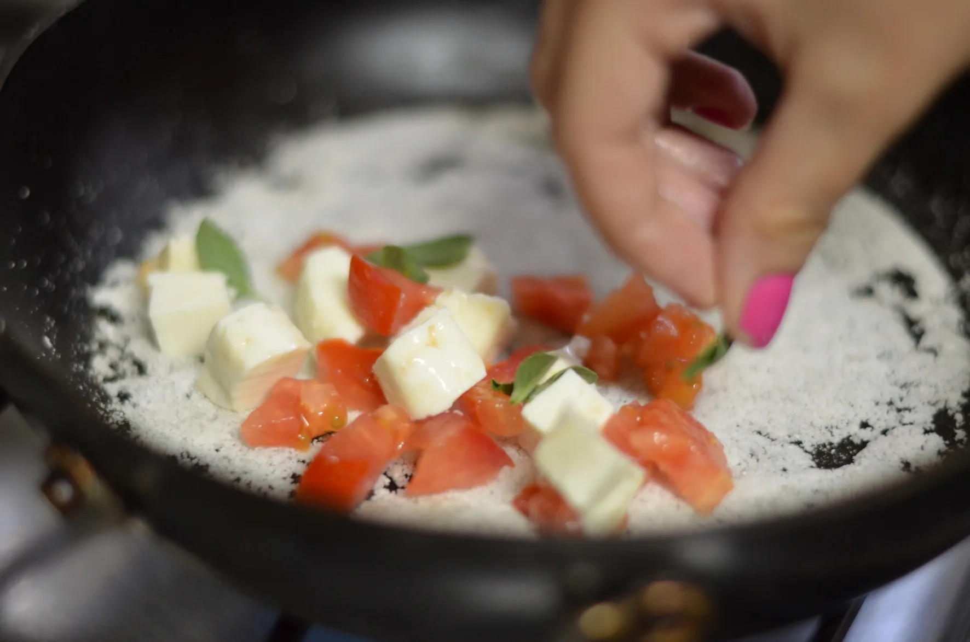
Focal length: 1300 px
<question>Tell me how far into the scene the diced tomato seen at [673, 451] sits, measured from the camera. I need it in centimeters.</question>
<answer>22.4 centimeters</answer>
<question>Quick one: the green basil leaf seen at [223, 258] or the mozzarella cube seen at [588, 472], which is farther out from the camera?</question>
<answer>the green basil leaf</answer>
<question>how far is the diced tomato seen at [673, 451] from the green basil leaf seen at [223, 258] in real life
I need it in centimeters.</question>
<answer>10.4 centimeters</answer>
